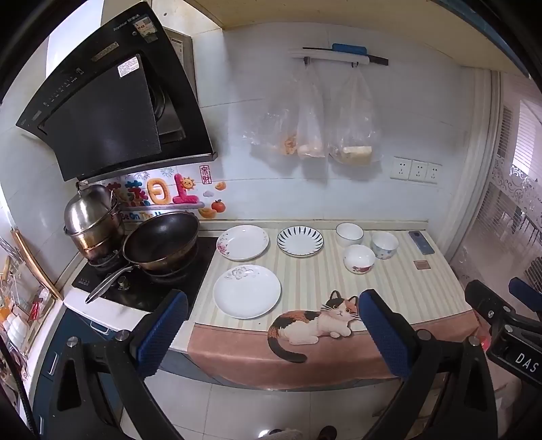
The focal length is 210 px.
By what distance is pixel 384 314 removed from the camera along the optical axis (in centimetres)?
8.5

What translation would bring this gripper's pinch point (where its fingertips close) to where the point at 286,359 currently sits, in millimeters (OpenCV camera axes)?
(37, 293, 319)

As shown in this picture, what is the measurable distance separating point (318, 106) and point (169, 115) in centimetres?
46.2

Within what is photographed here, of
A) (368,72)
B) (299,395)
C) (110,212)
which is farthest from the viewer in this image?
(299,395)

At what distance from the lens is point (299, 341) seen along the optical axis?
1.610 ft

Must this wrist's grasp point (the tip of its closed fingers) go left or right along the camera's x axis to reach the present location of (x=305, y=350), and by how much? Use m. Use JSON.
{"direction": "right", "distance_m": 0.087}

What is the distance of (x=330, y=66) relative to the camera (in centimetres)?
48.6

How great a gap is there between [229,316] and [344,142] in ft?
2.080

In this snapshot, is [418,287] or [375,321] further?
[418,287]

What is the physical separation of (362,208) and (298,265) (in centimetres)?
37.4

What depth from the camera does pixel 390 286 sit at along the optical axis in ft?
1.991

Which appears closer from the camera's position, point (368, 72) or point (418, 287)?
point (368, 72)

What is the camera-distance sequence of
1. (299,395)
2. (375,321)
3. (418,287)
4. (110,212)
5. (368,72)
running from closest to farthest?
1. (375,321)
2. (368,72)
3. (418,287)
4. (110,212)
5. (299,395)

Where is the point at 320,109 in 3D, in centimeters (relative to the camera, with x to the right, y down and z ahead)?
(14.8, -36.1, 53.9)

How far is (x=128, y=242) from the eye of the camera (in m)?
0.632

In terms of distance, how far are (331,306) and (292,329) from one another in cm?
13.9

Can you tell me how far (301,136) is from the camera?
581 millimetres

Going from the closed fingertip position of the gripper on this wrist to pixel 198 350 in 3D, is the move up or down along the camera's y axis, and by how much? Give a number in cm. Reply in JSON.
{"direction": "down", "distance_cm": 29.3}

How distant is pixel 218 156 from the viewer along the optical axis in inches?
28.38

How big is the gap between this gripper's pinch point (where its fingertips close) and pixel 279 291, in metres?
0.514

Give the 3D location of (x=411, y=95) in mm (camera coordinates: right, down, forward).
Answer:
(497, -474, 499)

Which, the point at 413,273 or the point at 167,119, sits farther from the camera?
the point at 413,273

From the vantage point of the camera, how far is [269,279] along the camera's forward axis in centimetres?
67.2

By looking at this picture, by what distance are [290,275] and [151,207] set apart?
0.720m

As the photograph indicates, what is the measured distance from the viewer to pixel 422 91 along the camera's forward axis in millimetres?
477

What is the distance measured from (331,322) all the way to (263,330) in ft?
0.631

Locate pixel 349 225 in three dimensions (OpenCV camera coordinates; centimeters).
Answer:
(31.3, -1.5, 79.8)
